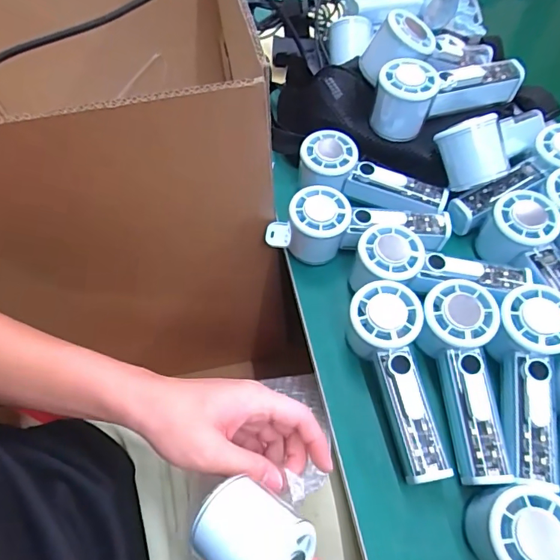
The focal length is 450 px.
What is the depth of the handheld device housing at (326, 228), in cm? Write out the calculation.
Edges: (289, 225), (450, 225)
Real size ≈ 15.6 cm
Size in pixels = 450 − 289 = 161 px
Distance = focal length × real size / size in pixels = 450 × 15.6 / 161 = 43.6 cm
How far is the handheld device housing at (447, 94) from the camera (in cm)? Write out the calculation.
Edges: (375, 97), (514, 98)
Real size ≈ 14.2 cm
Size in pixels = √((514 − 375)² + (98 − 97)²) = 139 px
Distance = focal length × real size / size in pixels = 450 × 14.2 / 139 = 46.0 cm
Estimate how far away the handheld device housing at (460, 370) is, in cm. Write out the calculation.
Edges: (453, 279), (470, 485)
Real size ≈ 16.5 cm
Size in pixels = √((470 − 453)² + (485 − 279)²) = 207 px
Distance = focal length × real size / size in pixels = 450 × 16.5 / 207 = 35.9 cm
